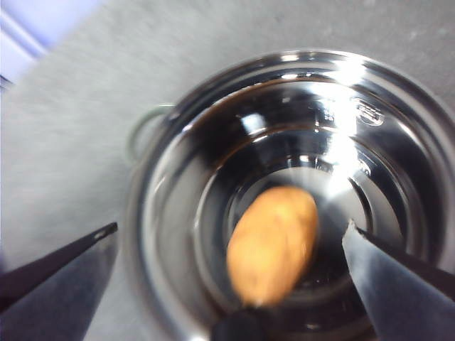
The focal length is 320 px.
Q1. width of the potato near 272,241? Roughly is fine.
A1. 6 cm.

